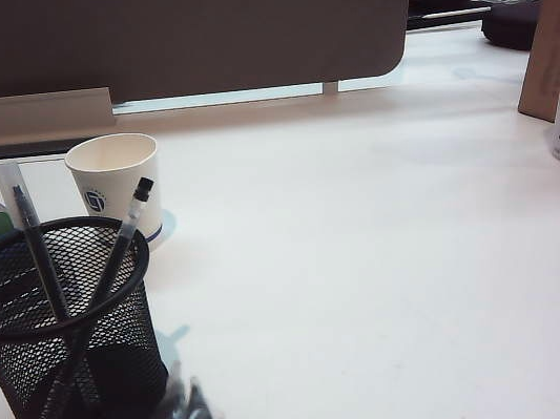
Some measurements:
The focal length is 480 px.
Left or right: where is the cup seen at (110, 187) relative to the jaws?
Hmm, left.
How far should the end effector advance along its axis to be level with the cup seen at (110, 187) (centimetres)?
25 cm more.
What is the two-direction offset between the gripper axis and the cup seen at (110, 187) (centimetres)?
You'd move 8 cm left and 9 cm down.
